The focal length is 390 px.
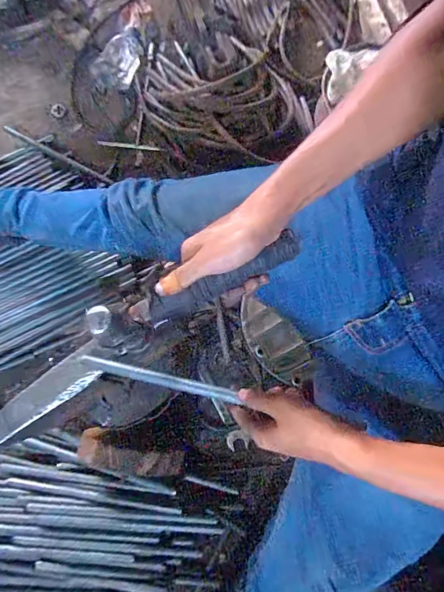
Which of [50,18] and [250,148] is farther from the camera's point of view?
[50,18]

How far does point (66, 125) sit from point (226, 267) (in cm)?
83.9

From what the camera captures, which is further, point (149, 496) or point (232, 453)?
point (232, 453)

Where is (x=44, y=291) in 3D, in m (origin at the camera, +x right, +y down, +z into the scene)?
(-0.382, -0.010, 0.835)

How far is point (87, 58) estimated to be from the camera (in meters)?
0.99

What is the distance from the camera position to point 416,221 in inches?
13.47

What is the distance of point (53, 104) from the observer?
3.262 feet

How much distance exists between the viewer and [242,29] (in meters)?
1.01

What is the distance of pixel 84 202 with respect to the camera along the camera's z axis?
2.309 feet

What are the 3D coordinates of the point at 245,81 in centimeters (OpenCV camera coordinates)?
(5.0, -45.6, 83.0)

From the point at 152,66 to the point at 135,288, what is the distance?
0.58 meters

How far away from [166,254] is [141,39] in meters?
0.81

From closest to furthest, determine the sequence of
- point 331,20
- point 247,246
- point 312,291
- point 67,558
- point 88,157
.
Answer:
1. point 247,246
2. point 312,291
3. point 67,558
4. point 88,157
5. point 331,20

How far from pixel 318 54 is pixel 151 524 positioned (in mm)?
1175

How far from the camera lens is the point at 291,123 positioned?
878 millimetres

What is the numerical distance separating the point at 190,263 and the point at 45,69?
38.87 inches

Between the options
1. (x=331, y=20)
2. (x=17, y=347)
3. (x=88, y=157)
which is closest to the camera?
(x=17, y=347)

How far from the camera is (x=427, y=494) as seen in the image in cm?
31.7

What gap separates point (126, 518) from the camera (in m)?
0.69

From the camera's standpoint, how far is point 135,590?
2.243ft

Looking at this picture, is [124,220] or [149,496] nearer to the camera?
[124,220]

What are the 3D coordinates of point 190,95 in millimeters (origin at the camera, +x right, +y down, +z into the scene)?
(-67, -418, 812)

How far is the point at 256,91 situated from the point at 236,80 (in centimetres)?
4.7
